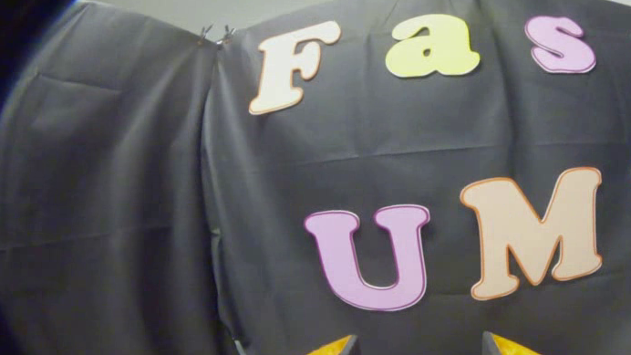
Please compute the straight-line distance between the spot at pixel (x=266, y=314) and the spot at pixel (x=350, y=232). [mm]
about 366 millimetres
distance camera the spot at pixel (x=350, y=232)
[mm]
about 684 millimetres
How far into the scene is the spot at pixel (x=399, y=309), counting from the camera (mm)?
about 618 millimetres
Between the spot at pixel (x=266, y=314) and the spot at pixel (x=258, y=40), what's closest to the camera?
the spot at pixel (x=266, y=314)
